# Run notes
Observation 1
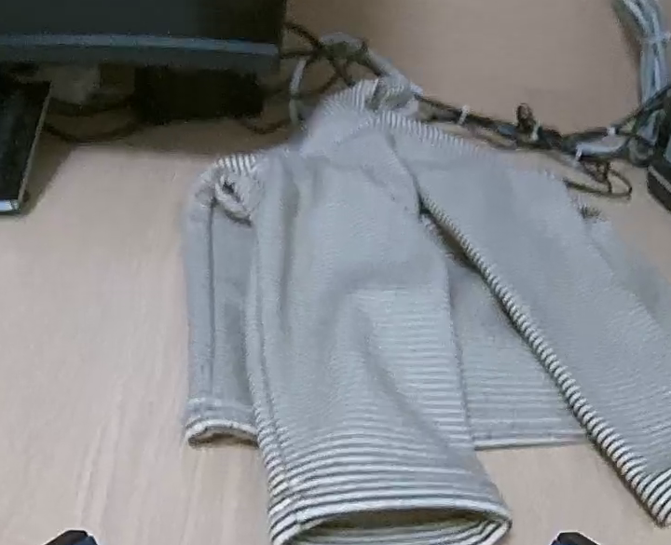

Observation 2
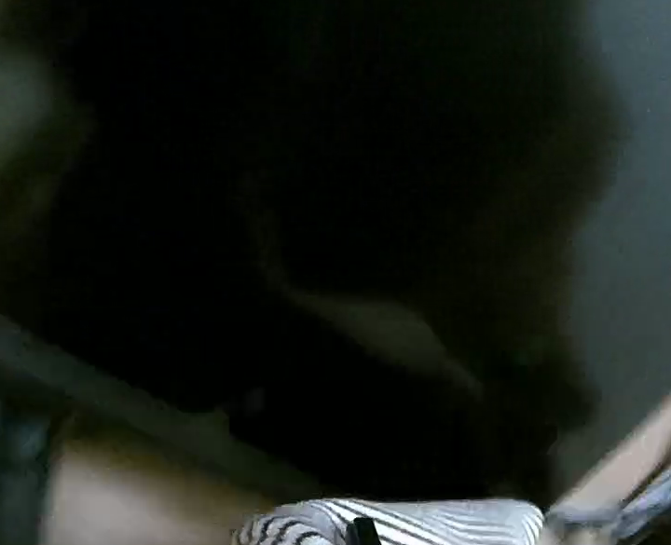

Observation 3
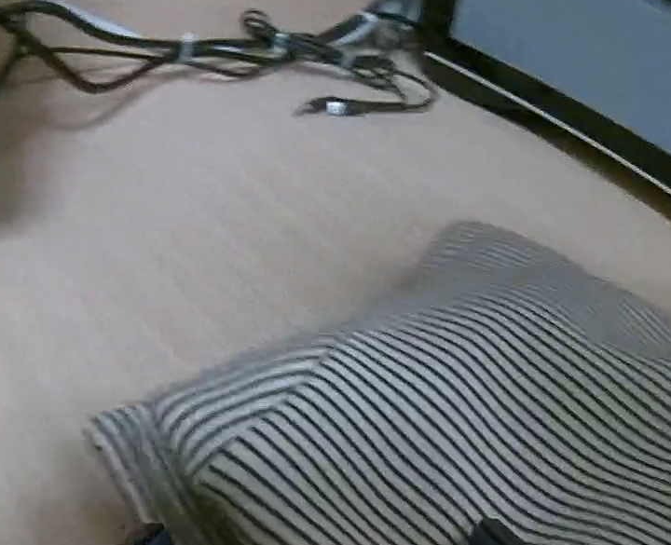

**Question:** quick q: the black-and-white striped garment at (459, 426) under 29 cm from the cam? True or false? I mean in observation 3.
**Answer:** True

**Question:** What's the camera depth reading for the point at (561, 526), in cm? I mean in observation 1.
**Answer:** 26.5 cm

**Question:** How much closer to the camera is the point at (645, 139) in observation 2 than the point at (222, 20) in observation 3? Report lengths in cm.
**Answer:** 27.3 cm

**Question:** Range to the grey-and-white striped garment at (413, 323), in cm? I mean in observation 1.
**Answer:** 31.3 cm

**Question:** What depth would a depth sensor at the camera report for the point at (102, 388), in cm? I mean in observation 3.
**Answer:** 21.1 cm

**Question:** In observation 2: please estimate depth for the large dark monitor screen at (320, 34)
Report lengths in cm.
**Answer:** 15.5 cm

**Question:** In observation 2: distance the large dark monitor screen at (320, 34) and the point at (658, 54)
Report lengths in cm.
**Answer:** 9.1 cm

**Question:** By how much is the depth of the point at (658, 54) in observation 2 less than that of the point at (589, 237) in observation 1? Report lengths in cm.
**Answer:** 26.9 cm

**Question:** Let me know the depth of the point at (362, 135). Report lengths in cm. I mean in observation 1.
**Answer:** 47.4 cm

